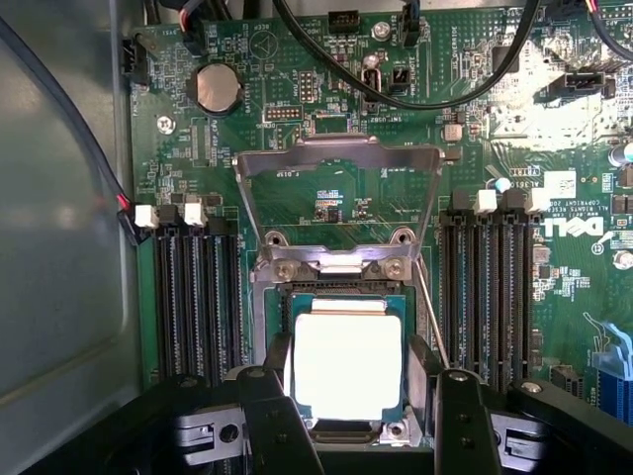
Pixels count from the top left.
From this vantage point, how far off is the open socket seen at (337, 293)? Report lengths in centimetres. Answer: 16.7 centimetres.
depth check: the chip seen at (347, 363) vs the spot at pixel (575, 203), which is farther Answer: The spot at pixel (575, 203).
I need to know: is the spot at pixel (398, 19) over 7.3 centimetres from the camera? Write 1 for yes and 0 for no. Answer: 1
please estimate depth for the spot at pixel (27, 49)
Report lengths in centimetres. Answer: 11.6 centimetres.
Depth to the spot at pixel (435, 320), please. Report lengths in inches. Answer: 6.1 inches.
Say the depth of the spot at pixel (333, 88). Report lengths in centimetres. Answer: 16.9 centimetres.
